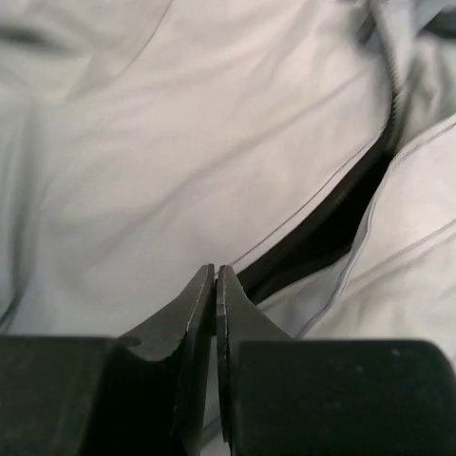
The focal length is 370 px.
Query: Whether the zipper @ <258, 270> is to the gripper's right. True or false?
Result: true
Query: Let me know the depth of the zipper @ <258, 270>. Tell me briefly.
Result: Close to 261 mm.
